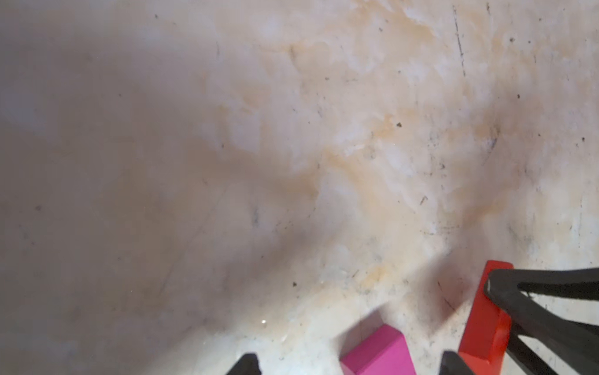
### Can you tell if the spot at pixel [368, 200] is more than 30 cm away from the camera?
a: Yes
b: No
b

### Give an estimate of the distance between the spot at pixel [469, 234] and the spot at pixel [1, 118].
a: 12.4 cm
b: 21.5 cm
b

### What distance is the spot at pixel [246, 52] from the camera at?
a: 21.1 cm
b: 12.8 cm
b

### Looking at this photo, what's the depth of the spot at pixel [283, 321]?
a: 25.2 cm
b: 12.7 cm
b

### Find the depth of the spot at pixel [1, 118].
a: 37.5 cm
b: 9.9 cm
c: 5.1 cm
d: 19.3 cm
b

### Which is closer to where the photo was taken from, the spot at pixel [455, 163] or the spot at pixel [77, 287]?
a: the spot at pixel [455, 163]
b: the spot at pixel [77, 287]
b

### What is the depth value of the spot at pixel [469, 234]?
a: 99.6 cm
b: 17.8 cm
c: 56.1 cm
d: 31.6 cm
b

